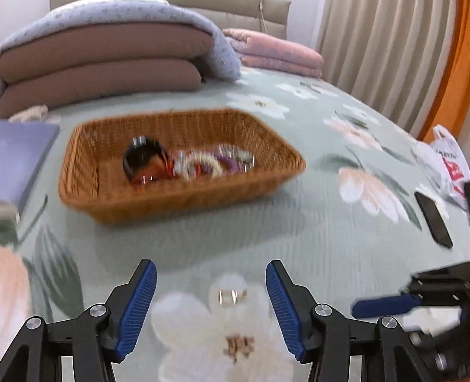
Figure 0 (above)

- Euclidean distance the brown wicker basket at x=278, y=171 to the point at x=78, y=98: 547 mm
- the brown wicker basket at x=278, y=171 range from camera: 257 mm
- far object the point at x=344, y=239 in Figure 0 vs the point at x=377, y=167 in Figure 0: The point at x=377, y=167 in Figure 0
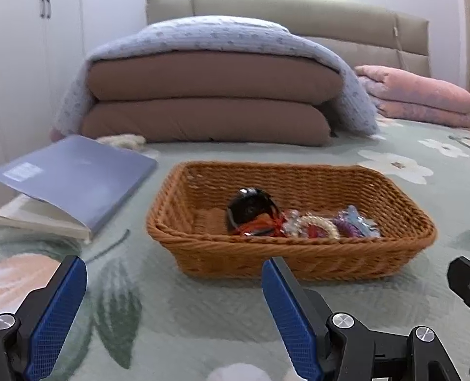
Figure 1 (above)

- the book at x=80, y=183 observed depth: 380 mm
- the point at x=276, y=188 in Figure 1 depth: 395 mm
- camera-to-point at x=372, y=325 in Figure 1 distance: 230 mm
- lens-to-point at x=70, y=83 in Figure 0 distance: 436 mm
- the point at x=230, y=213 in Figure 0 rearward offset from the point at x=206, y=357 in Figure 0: 130 mm
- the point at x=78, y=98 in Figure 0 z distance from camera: 472 mm
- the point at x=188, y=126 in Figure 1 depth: 669 mm
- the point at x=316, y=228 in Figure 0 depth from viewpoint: 291 mm
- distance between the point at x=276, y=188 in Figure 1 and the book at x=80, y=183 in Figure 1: 267 mm
